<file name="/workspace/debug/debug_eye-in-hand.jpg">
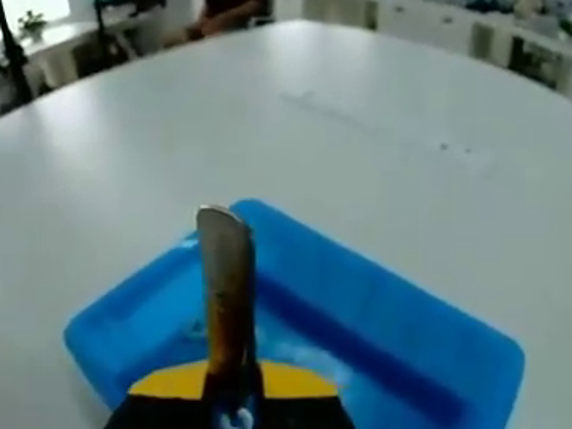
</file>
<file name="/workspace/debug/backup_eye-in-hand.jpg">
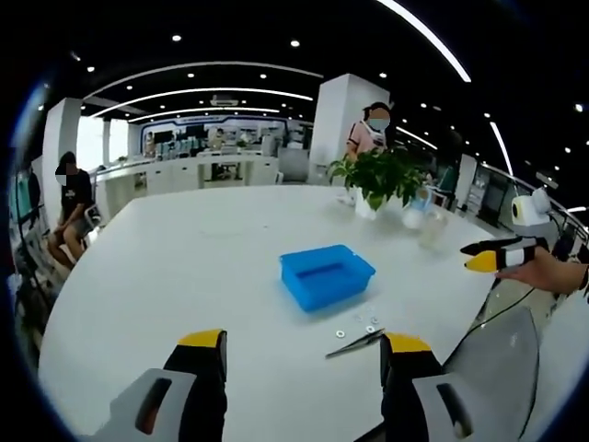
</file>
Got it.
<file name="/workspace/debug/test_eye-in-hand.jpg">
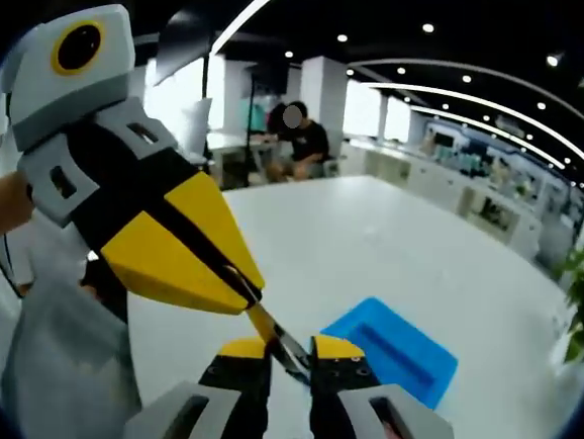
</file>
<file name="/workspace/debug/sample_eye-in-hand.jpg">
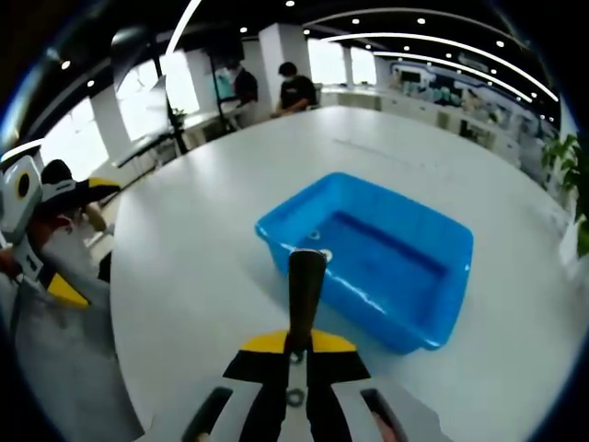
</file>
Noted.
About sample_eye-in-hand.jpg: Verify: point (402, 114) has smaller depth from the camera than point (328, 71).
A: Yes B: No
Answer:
A
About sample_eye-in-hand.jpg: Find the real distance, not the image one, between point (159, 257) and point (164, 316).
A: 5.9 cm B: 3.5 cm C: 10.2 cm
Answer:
C
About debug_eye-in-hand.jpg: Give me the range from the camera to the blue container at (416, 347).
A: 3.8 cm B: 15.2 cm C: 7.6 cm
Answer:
B
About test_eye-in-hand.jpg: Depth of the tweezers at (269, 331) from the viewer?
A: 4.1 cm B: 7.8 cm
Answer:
B
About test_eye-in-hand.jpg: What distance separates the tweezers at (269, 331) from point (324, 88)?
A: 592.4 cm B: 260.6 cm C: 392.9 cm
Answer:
C
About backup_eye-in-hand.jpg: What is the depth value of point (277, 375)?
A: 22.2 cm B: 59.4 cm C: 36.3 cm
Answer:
A
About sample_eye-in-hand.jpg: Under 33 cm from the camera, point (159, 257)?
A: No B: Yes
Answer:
B
